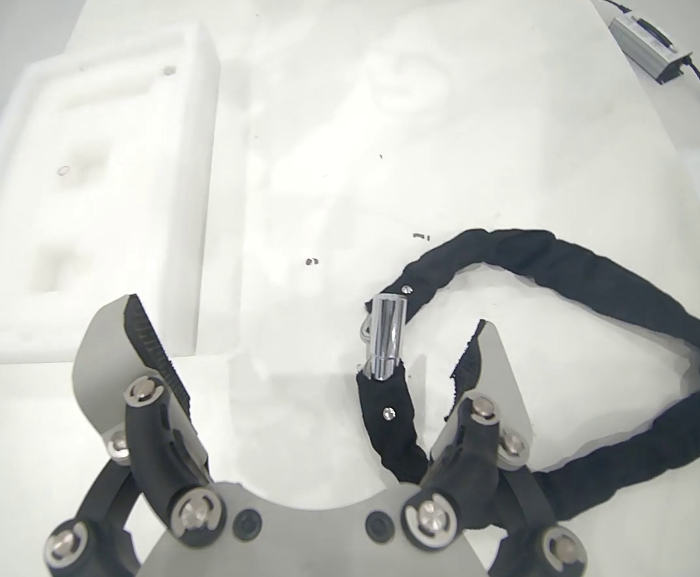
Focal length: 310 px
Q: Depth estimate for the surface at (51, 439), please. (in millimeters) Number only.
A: 190
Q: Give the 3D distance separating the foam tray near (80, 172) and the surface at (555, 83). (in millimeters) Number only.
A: 414
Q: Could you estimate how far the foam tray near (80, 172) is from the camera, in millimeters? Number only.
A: 241
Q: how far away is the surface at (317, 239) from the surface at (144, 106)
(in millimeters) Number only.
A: 203
